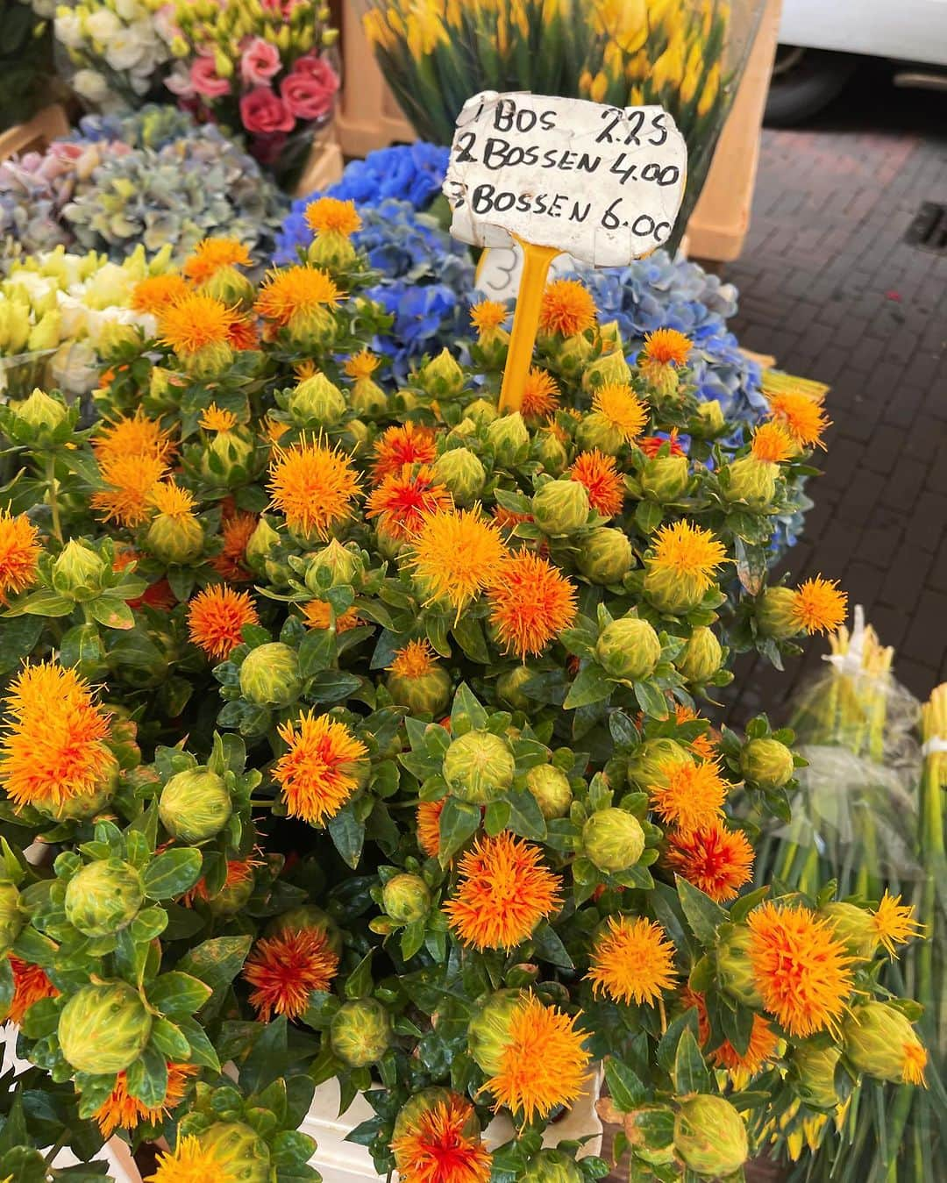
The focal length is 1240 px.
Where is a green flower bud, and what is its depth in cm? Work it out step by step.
Position in the image: (104, 1028)
Edge pixels: (70, 1064), (138, 992)
Size in pixels = √((138 − 70)² + (1064 − 992)²) = 99 px
Real size ≈ 3.0 cm
Depth = focal length × real size / size in pixels = 1240 × 3.0 / 99 = 37.6 cm
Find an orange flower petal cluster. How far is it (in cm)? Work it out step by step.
Position in the image: (501, 894)
Edge pixels: (468, 944), (532, 844)
Size in pixels = √((532 − 468)² + (944 − 844)²) = 119 px
Real size ≈ 4.0 cm
Depth = focal length × real size / size in pixels = 1240 × 4.0 / 119 = 41.7 cm
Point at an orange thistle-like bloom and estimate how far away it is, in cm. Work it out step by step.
Position in the image: (798, 968)
Edge pixels: (767, 901), (834, 1032)
Size in pixels = √((834 − 767)² + (1032 − 901)²) = 147 px
Real size ≈ 4.8 cm
Depth = focal length × real size / size in pixels = 1240 × 4.8 / 147 = 40.5 cm
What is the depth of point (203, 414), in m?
0.550
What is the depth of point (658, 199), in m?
0.542
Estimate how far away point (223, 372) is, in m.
0.566
